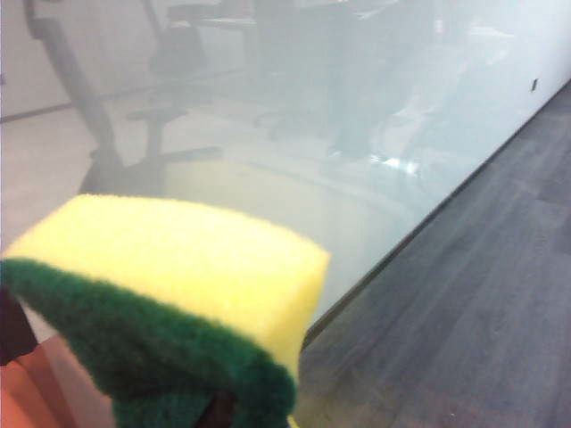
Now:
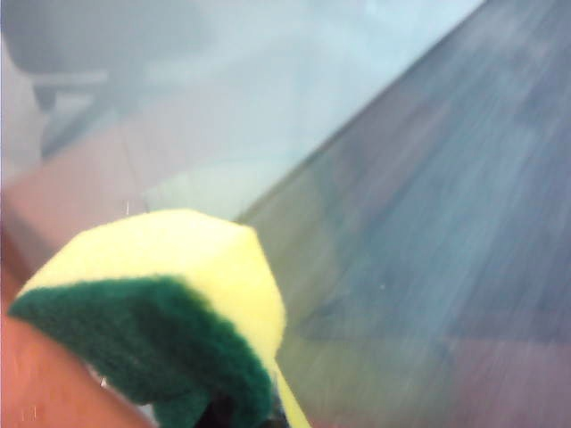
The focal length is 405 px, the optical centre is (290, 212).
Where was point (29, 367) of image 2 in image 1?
out of view
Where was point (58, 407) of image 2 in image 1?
out of view
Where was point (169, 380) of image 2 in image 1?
on the gripper
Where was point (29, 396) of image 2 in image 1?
out of view
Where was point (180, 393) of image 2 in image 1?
on the gripper
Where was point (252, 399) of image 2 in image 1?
on the gripper
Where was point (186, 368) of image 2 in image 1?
on the gripper
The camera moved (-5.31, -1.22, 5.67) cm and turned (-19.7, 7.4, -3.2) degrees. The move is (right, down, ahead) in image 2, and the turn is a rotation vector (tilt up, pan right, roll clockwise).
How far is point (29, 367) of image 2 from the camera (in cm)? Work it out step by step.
In image 1: out of view, so can't triangulate
Depth: about 28.3 cm
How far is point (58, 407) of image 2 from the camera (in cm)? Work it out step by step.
In image 1: out of view, so can't triangulate
Depth: about 27.0 cm
